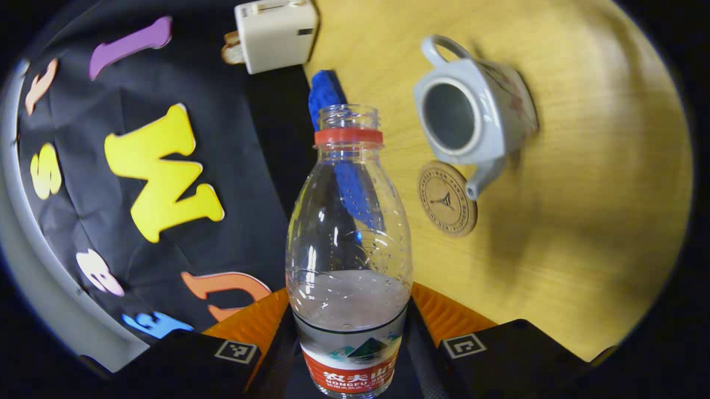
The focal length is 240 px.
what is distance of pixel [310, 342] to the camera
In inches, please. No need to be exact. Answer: about 3 in
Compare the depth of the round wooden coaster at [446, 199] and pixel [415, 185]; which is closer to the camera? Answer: the round wooden coaster at [446, 199]
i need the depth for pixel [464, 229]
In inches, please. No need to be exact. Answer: about 10 in
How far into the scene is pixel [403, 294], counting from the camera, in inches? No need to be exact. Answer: about 4 in
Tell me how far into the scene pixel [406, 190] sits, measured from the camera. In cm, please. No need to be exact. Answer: about 35 cm
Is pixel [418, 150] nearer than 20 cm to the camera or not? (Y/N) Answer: N
